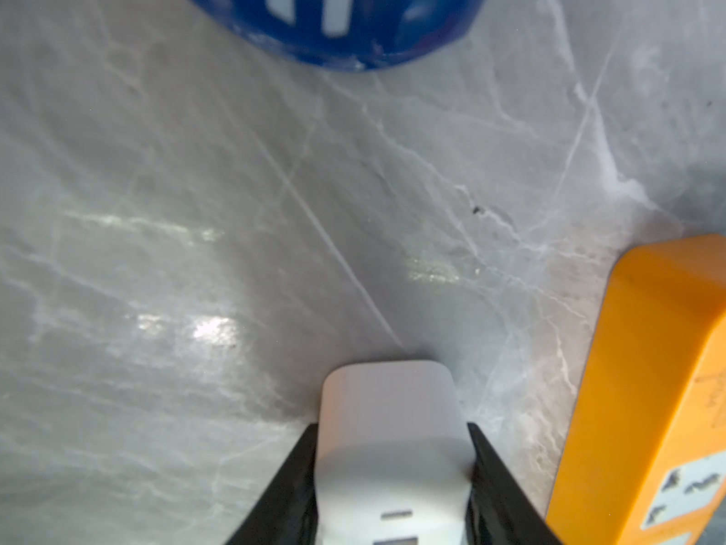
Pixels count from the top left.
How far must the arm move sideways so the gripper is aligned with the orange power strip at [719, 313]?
0.083m to the right
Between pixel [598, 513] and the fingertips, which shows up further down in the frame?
pixel [598, 513]
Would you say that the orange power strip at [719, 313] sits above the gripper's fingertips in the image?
yes
